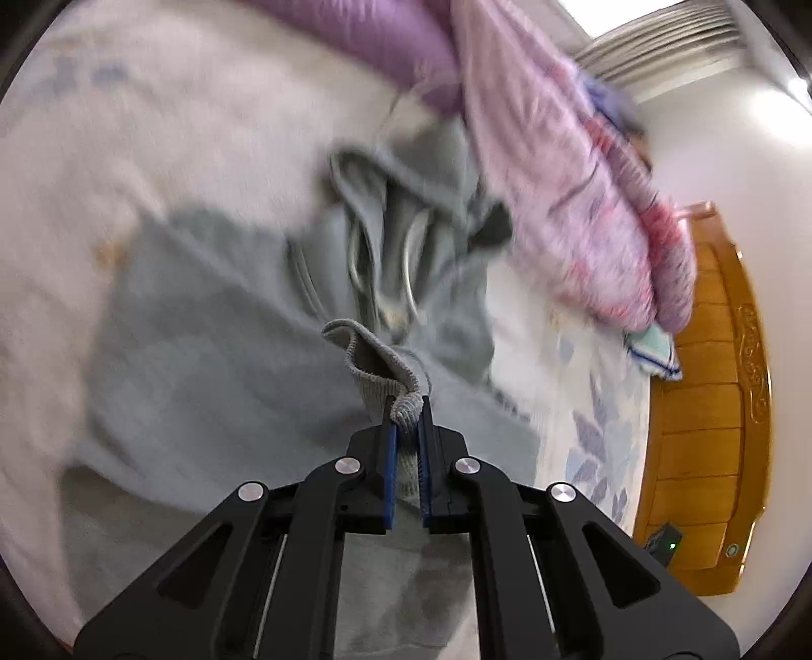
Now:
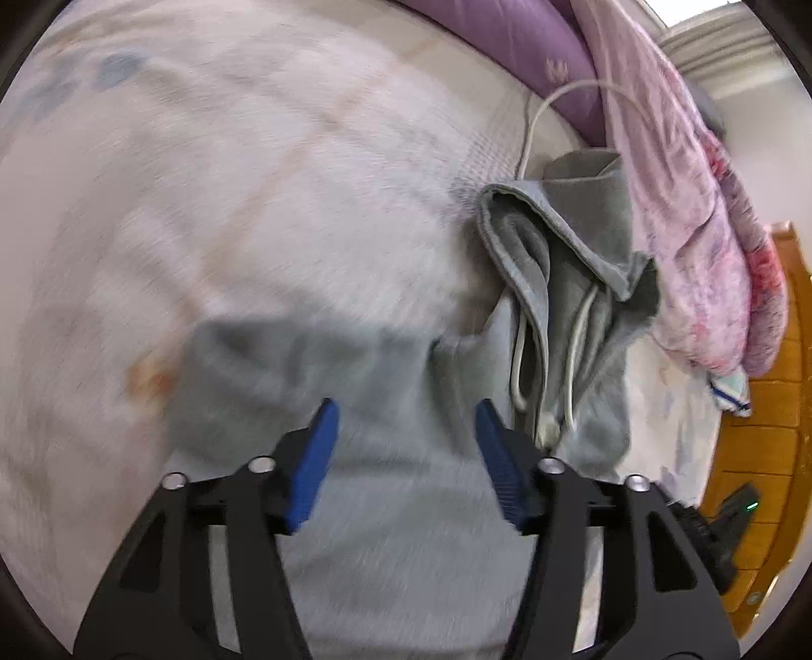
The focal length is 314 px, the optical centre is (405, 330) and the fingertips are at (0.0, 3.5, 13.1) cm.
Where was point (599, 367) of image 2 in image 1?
[444, 277]
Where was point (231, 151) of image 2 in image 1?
[177, 128]
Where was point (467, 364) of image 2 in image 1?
[310, 251]
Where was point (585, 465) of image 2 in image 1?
[448, 361]
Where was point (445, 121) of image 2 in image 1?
[320, 109]
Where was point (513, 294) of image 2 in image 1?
[350, 211]
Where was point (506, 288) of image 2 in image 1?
[346, 209]
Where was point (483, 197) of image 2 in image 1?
[333, 155]
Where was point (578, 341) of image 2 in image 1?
[412, 248]
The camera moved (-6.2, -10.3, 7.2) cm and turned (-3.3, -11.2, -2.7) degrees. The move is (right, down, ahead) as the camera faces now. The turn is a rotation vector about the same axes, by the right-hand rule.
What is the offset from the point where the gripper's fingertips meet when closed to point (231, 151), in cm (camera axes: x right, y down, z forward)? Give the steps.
In image 1: (177, 128)
Lens distortion: too large to triangulate
Depth ≈ 13.7 cm
Right of the camera ≈ -10.0 cm
Down from the camera ≈ -10.3 cm
Offset = (right, down, depth) − fingertips = (-10.0, -10.3, 13.7) − (0.0, 3.5, 13.1) = (-10.0, -13.8, 0.6) cm
Between the fingers? no
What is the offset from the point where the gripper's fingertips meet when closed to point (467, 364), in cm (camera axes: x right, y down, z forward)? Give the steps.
In image 1: (310, 251)
Lens distortion: small
With the camera's turn undone = (310, 251) rotated by (3.3, 11.2, 2.7) degrees = (377, 232)
Disparity in y = 232 − 364 = -132 px
Pixels from centre = 232 − 330 = -98 px
Depth = (focal length × move down − pixels from centre × move ahead) ÷ disparity = (314 × (-10.3) − (-98) × 7.2) ÷ (-132) = (-3234.2 − (-705.6)) ÷ (-132) = -2528.6 ÷ (-132) = 19.2 cm
Right of the camera = (x − centre x) × depth ÷ focal length = (467 − 405) × 19.2 ÷ 314 = 3.8 cm
Down from the camera = (y − centre y) × depth ÷ focal length = (364 − 330) × 19.2 ÷ 314 = 2.1 cm
Offset = (right, down, depth) − fingertips = (3.8, 2.1, 19.2) − (0.0, 3.5, 13.1) = (3.8, -1.4, 6.1) cm
Between the fingers? no
